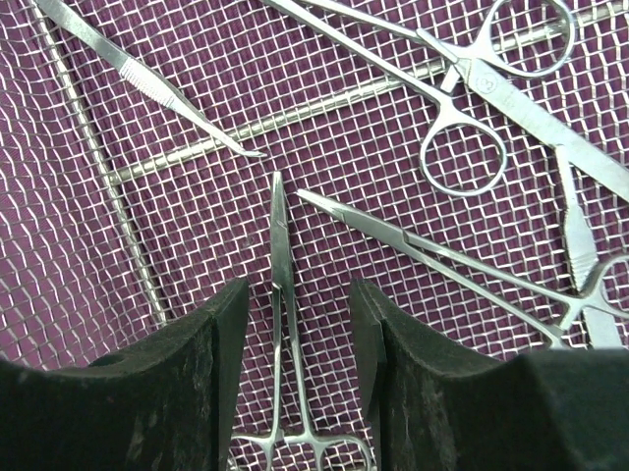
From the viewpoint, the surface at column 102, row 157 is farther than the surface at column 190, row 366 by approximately 8.4 cm.
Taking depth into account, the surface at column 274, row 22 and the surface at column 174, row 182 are 7.0 cm apart.
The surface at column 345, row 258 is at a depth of 15.2 cm.
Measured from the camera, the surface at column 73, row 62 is 14.5 cm away.
